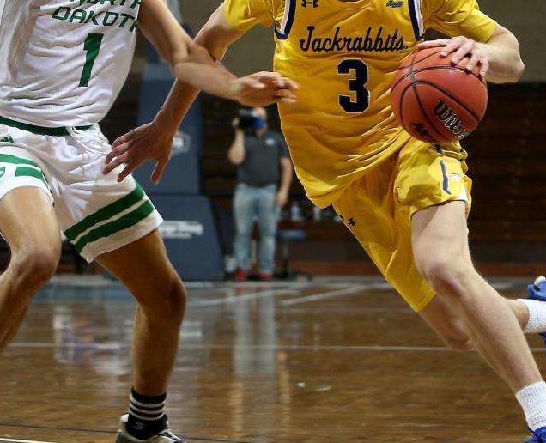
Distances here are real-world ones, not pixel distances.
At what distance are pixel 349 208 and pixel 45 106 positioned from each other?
1051 mm

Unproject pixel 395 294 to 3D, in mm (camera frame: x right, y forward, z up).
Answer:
(1151, 14432, -689)

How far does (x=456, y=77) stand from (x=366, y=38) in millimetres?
491

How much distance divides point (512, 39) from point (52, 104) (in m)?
1.47

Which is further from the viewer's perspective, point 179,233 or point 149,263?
point 179,233

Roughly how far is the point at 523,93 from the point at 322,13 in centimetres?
1822

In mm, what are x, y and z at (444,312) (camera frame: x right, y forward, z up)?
(564, 5054, -300)

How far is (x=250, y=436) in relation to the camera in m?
5.55

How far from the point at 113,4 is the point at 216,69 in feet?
1.34

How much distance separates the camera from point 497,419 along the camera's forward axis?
19.7 ft

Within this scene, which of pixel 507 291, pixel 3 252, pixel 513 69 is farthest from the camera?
pixel 3 252

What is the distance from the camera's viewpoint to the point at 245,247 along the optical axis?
1688 centimetres

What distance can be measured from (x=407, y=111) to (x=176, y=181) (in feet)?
36.3

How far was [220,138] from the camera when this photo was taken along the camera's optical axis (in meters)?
22.2

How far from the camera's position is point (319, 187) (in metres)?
5.03

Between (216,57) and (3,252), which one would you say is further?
(3,252)

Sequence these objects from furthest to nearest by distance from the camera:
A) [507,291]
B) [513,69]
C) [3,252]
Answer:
[3,252], [507,291], [513,69]

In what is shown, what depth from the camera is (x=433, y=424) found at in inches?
230

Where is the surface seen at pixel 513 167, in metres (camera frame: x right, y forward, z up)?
(3.34, 21.20, 0.75)

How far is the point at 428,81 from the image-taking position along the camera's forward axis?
4511 mm

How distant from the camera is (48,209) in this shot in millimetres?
4663

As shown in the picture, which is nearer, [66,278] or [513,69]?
[513,69]

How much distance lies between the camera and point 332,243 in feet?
67.1
